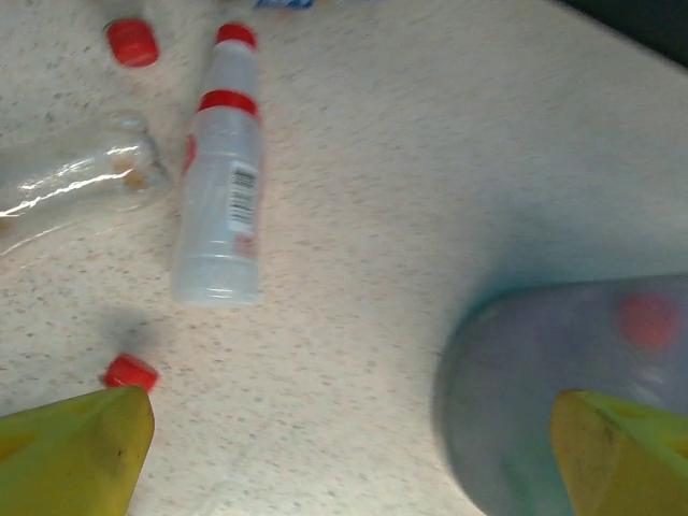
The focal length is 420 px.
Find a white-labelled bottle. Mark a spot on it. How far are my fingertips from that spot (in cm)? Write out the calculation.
Where the fingertips would meet: at (349, 411), depth: about 9.3 cm
White-labelled bottle: at (220, 188), depth: about 26.3 cm
Ahead = object depth - fingertip depth = 26.3 - 9.3 = 17.0 cm
Right of the fingertips: about -7.9 cm
Down from the fingertips: about -7.7 cm
Distance = sqrt(ahead^2 + right^2 + down^2) = sqrt(17.0^2 + (-7.9)^2 + (-7.7)^2) = 20.3 cm
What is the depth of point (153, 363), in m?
0.29
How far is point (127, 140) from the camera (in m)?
0.30
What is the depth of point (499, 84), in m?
0.41
